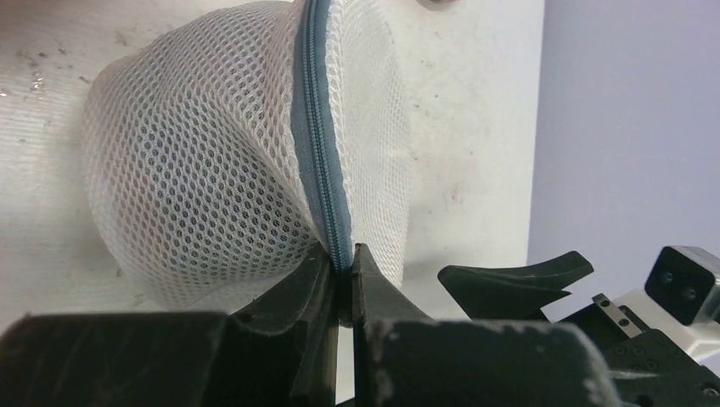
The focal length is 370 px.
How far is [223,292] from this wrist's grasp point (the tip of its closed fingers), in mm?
55

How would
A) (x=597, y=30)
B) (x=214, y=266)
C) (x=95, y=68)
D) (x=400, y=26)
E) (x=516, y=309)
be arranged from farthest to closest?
(x=597, y=30), (x=400, y=26), (x=516, y=309), (x=95, y=68), (x=214, y=266)

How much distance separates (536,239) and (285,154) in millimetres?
692

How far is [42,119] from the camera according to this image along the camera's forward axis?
7.81 inches

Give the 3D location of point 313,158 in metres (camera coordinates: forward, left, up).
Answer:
(0.109, 0.013, 0.015)

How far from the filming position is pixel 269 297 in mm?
87

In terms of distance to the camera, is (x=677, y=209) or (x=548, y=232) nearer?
(x=677, y=209)

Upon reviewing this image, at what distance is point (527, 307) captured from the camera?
0.284 meters

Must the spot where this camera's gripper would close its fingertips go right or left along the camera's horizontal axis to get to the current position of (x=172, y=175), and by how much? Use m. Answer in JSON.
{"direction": "left", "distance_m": 0.062}

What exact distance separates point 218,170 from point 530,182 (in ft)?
2.075

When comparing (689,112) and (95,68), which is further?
(689,112)

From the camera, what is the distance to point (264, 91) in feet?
0.382

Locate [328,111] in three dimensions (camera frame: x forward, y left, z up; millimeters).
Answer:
(108, 9, 28)

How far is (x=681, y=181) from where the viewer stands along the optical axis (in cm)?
55.5

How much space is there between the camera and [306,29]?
0.113 m

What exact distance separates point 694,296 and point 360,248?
23.8 cm

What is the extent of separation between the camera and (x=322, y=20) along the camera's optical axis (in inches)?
4.41

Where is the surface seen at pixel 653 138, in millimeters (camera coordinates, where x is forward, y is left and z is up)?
(581, -473, 112)

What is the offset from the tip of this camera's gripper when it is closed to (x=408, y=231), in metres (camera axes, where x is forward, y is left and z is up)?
(0.272, -0.063, -0.010)

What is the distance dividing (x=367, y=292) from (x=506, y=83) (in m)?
0.574

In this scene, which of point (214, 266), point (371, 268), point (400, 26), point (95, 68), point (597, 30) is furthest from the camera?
point (597, 30)

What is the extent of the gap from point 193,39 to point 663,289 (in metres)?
0.317

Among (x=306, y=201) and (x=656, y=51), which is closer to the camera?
(x=306, y=201)

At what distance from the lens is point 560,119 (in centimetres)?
67.9

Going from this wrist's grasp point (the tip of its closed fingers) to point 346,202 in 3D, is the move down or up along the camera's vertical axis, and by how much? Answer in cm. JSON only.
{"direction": "up", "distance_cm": 1.9}

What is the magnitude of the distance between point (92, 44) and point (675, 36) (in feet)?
2.507

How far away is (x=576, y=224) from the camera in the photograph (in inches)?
25.68
